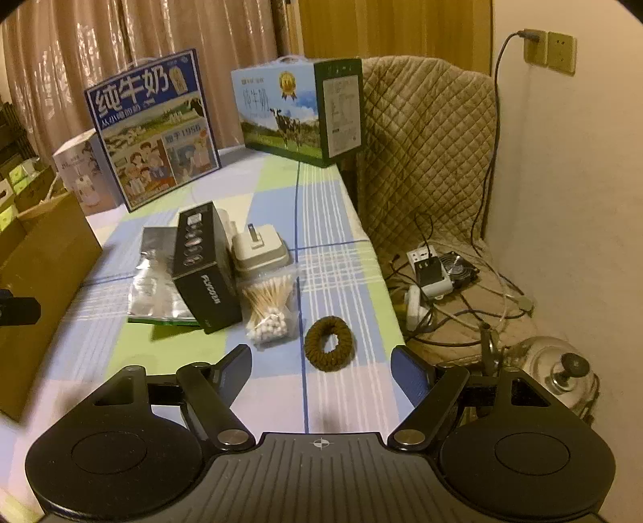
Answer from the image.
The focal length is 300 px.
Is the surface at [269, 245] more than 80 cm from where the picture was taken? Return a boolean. False
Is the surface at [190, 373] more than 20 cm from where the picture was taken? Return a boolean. False
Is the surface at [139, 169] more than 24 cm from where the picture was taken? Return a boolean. True
